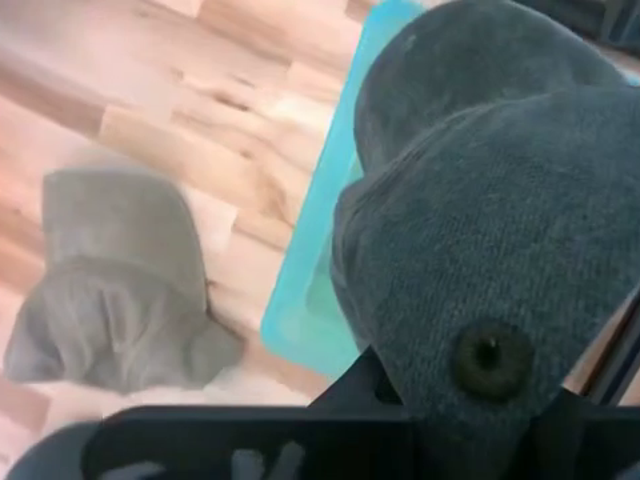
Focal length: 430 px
Measure the width of the button at [494, 351] from the image. (Unit: inches)
about 0.4 inches
what depth is the button at [494, 351] at
(Unit: inches)
about 2.4 inches
